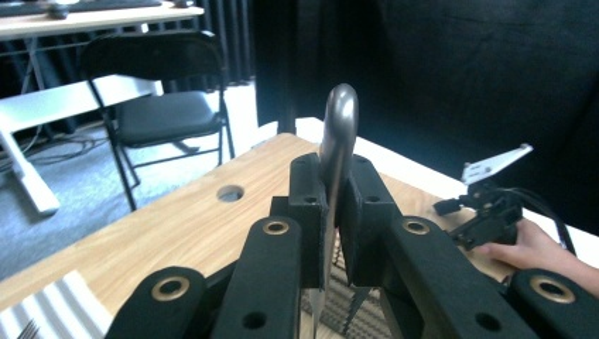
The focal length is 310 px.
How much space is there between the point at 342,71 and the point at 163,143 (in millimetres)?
918

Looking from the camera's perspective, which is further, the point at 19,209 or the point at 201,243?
the point at 19,209

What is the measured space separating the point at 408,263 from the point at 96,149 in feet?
6.721

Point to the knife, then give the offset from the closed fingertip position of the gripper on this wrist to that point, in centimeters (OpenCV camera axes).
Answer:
(339,123), offset (0.0, -1.9, -3.3)

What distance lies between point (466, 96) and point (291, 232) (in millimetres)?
1313

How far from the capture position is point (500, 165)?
40.2cm

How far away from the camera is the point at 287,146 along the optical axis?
70.3cm

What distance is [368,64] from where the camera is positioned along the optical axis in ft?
4.639

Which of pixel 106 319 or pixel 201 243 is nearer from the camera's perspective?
pixel 106 319

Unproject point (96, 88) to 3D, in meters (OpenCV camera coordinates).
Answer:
(-0.633, -0.255, 0.954)

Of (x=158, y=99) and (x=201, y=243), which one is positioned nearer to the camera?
(x=201, y=243)

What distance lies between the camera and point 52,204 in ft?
4.312

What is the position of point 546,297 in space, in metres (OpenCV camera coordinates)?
(0.044, 0.023, 0.054)

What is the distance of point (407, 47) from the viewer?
126.2 centimetres

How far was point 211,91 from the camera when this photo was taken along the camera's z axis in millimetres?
2389

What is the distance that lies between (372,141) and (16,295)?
143.1 centimetres

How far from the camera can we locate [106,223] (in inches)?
50.22

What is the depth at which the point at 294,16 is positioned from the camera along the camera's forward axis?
141.0 centimetres
